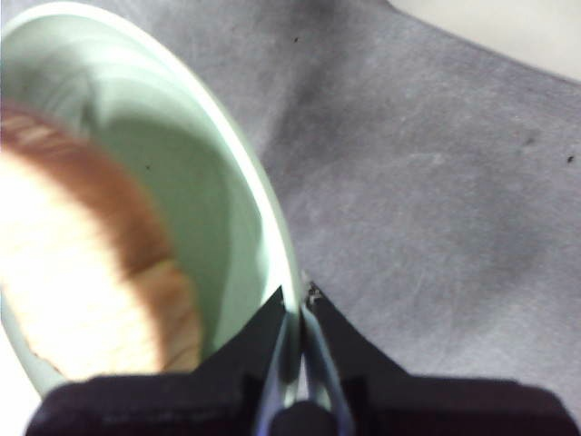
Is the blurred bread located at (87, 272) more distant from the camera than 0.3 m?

no

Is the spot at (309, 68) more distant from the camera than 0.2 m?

yes

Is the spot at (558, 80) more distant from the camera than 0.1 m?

yes

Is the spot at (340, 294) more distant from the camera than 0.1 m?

yes

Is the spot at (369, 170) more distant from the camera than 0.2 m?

yes

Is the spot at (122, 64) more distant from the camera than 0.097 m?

yes

